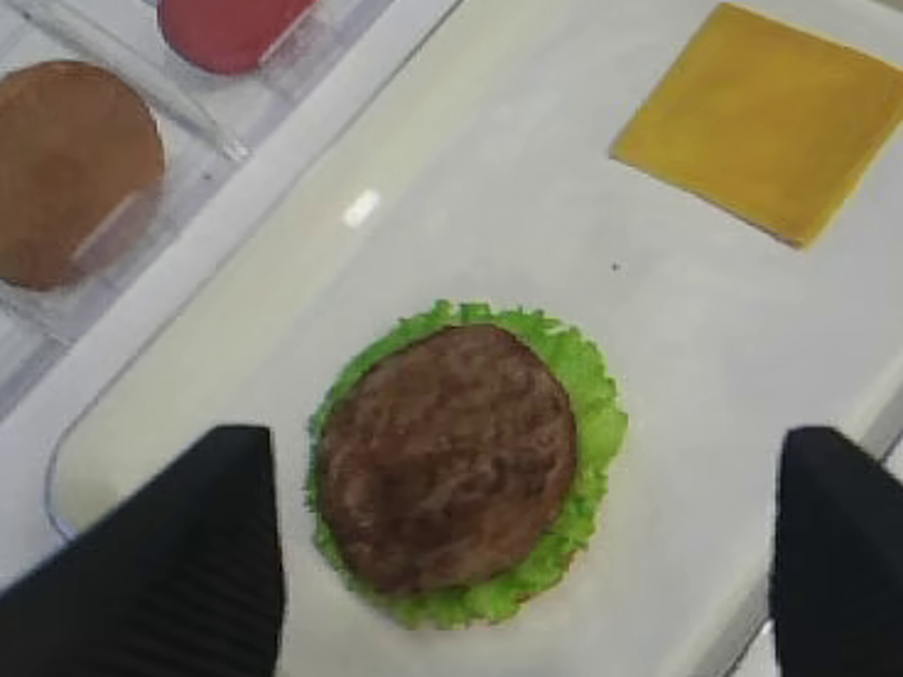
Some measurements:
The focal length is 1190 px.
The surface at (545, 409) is 5 cm above the tabletop.
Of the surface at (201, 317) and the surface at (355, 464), the surface at (355, 464) is higher.
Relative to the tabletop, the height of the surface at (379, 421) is 4 cm.
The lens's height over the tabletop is 41 cm.
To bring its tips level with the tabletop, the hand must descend 29 cm.
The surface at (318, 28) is 0 cm above the tabletop.
